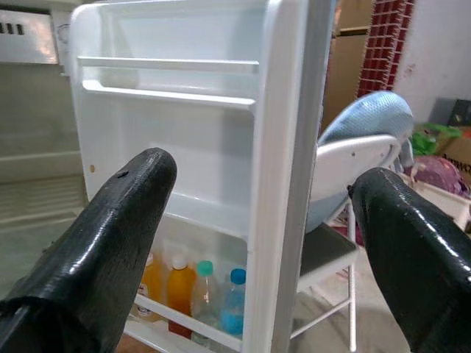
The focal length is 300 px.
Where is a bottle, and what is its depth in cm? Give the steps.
Position in the image: (234, 296)
Endpoints: (231, 334), (234, 269)
Apparent span = √((234 - 231)² + (334 - 269)²) = 65 px
True span ≈ 11.5 cm
Depth = focal length · true span / apparent span = 300 · 11.5 / 65 = 53.1 cm
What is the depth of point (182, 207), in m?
0.495
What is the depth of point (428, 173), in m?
1.250
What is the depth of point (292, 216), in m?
0.462
